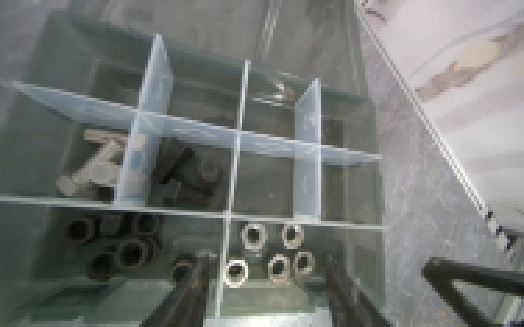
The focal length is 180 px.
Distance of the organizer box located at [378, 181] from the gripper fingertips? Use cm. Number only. 15.1
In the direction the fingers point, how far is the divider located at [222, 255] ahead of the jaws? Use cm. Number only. 2.7
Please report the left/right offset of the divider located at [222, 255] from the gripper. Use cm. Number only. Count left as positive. 3.1
